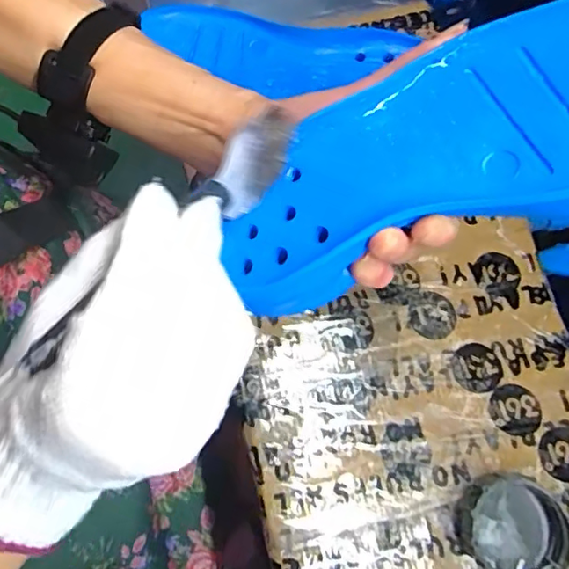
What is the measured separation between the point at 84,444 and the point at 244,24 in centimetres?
35.8

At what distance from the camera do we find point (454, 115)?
26.5 centimetres

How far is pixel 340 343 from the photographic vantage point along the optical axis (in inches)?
16.48

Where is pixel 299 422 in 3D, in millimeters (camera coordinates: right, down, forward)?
(7, 91, 404)

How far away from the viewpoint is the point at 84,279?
214 millimetres

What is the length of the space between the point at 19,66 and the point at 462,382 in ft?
1.211

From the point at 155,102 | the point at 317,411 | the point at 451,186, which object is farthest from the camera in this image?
the point at 317,411

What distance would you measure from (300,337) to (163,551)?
0.234m

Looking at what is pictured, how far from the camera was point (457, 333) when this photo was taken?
1.419 feet

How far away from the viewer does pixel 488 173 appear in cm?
25.2

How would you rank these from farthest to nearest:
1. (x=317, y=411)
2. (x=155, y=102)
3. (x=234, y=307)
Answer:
(x=317, y=411) > (x=155, y=102) > (x=234, y=307)

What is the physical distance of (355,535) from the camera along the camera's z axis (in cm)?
39.9

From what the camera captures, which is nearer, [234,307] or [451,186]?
[234,307]

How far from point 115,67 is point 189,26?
140mm

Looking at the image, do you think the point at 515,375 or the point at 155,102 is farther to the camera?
the point at 515,375

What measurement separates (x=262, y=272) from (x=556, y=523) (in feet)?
0.881

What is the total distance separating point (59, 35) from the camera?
304 mm

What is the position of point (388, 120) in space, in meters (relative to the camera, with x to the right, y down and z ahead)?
(0.049, -0.081, 0.272)

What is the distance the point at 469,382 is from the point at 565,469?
78 mm

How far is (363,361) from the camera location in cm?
41.9

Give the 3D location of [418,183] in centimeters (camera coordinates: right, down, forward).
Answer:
(5.9, -4.8, 25.9)

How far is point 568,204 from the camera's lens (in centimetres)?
24.1
